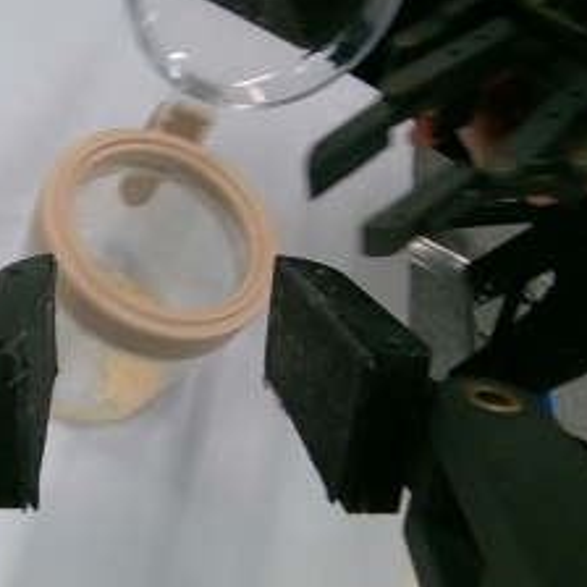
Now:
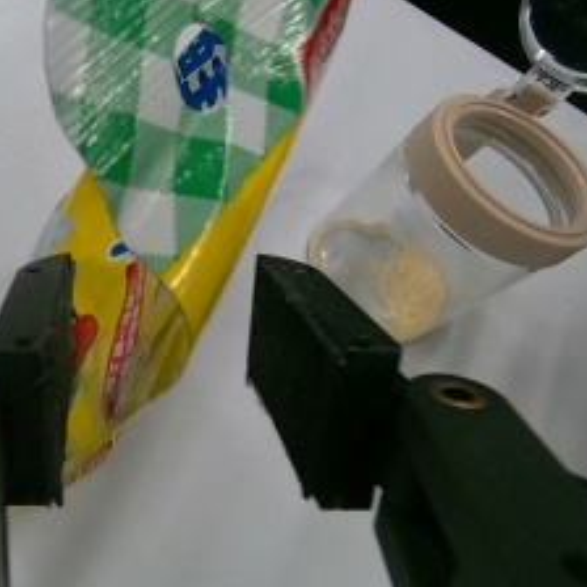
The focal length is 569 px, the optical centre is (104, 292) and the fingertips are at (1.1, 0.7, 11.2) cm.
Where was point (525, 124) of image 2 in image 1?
[185, 158]
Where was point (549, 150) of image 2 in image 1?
[218, 184]
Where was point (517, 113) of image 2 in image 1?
[177, 146]
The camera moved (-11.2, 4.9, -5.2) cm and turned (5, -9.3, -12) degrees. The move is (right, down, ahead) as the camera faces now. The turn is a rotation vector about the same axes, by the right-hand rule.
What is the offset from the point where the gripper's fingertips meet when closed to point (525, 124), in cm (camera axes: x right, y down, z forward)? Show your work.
In image 1: (185, 158)
Lens distortion: small
Without the rotation = (185, 158) rotated by (-5, 9.3, 12) degrees = (302, 235)
Disparity in x = 302 - 525 = -223 px
Pixels from centre = 302 - 104 = 198 px
Depth = (focal length * move right - pixels from centre * move ahead) / disparity = (569 * (-11.2) - 198 * (-5.2)) / (-223) = (-6372.8 - (-1029.6)) / (-223) = -5343.2 / (-223) = 24.0 cm
Right of the camera ≈ 18.0 cm
Down from the camera ≈ -7.1 cm
Offset = (right, down, depth) - fingertips = (18.0, -7.1, 24.0) - (1.1, 0.7, 11.2) = (16.9, -7.8, 12.8) cm
Would closing now pinch that exact spot? no
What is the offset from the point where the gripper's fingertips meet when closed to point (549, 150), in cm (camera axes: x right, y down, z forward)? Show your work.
In image 1: (218, 184)
Lens distortion: small
Without the rotation = (218, 184) rotated by (-5, 9.3, 12) degrees = (332, 267)
Disparity in x = 332 - 549 = -217 px
Pixels from centre = 332 - 104 = 228 px
Depth = (focal length * move right - pixels from centre * move ahead) / disparity = (569 * (-11.2) - 228 * (-5.2)) / (-217) = (-6372.8 - (-1185.6)) / (-217) = -5187.2 / (-217) = 23.9 cm
Right of the camera ≈ 18.9 cm
Down from the camera ≈ -6.0 cm
Offset = (right, down, depth) - fingertips = (18.9, -6.0, 23.9) - (1.1, 0.7, 11.2) = (17.8, -6.7, 12.7) cm
Would closing now pinch that exact spot? no
